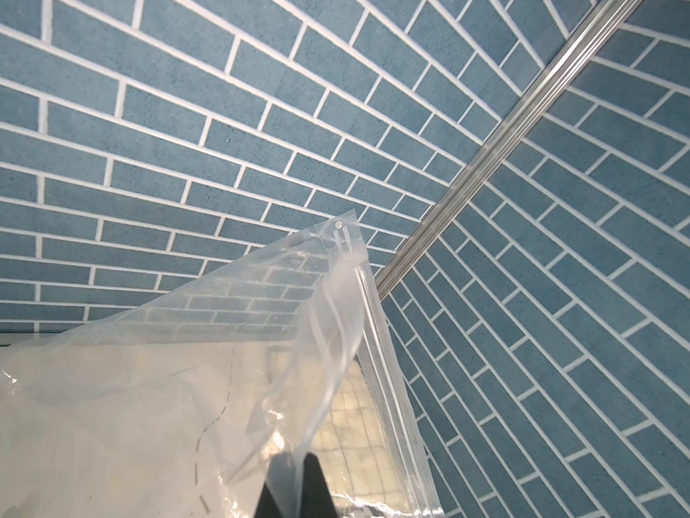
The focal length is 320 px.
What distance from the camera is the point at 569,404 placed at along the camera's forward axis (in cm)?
51.9

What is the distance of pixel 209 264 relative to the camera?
1.627 feet

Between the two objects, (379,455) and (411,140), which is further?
(379,455)

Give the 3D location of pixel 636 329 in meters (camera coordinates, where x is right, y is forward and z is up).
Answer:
(0.372, 0.484, -0.088)

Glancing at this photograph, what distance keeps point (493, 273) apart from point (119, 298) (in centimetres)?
62.9

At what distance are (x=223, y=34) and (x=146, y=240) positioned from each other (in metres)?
0.259

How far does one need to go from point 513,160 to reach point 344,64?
1.184 feet

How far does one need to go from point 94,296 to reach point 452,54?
596 mm

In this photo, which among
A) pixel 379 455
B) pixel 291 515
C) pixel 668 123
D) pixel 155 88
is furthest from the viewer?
pixel 379 455

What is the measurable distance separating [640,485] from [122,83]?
75.0cm

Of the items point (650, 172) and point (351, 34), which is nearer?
point (351, 34)

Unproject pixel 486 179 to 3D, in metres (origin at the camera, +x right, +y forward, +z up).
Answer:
(0.247, 0.636, 0.131)

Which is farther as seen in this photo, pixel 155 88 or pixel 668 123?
pixel 668 123

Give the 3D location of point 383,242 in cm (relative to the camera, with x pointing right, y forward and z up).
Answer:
(7.1, 67.9, 2.8)

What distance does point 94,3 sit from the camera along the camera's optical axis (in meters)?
0.252

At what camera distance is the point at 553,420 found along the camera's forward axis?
0.529 meters

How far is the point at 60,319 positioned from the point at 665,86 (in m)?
0.887

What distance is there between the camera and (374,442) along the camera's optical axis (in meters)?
0.588

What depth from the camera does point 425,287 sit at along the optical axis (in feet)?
2.294

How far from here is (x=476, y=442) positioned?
0.598 metres

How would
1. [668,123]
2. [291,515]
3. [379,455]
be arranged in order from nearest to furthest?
[291,515] < [668,123] < [379,455]

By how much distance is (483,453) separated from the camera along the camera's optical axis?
0.586 m

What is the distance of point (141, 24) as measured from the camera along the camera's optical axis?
0.276 metres
